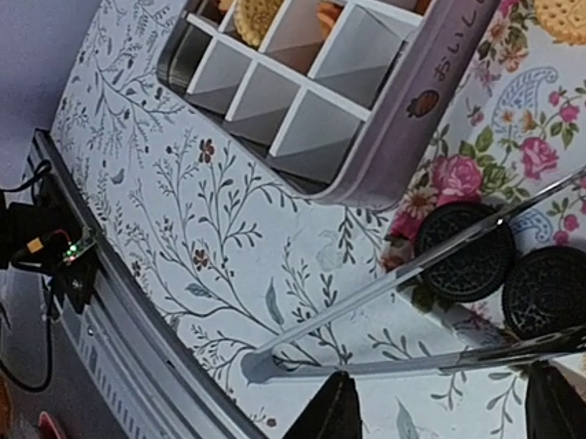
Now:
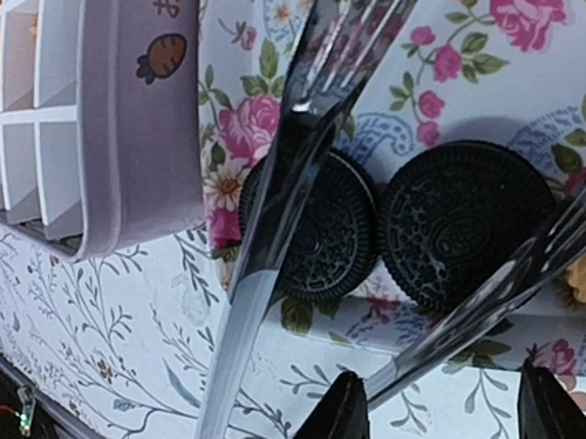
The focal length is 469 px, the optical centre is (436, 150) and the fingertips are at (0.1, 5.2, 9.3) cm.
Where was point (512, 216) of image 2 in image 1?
out of view
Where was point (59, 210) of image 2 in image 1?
[288, 151]
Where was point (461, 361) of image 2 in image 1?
[513, 370]
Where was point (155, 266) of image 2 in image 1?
[312, 215]
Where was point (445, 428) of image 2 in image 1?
[465, 413]
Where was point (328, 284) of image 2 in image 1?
[460, 292]
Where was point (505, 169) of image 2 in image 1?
out of view
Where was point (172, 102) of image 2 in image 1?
[413, 133]
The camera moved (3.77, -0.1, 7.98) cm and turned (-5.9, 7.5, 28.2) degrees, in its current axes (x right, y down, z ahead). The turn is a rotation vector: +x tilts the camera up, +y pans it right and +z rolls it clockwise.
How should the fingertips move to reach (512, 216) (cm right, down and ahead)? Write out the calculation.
In image 1: out of view, so can't triangulate
Estimated depth ≈ 10.9 cm
Right of the camera = (x - centre x) · depth / focal length = (512 - 436) · 10.9 / 469 = 1.8 cm
Down from the camera = (y - centre y) · depth / focal length = (216 - 150) · 10.9 / 469 = 1.5 cm
From the fingertips = (right, down, depth) - fingertips = (1.8, 1.5, 10.9) - (0.1, 5.2, 9.3) = (1.7, -3.7, 1.6) cm
Would closing now pinch that exact spot? no
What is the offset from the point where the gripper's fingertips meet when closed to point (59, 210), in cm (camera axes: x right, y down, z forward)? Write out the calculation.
In image 1: (288, 151)
Lens distortion: too large to triangulate
Estimated depth ≈ 12.7 cm
Right of the camera ≈ -13.3 cm
Down from the camera ≈ 2.1 cm
From the fingertips = (right, down, depth) - fingertips = (-13.3, 2.1, 12.7) - (0.1, 5.2, 9.3) = (-13.4, -3.1, 3.4) cm
Would closing now pinch that exact spot? no
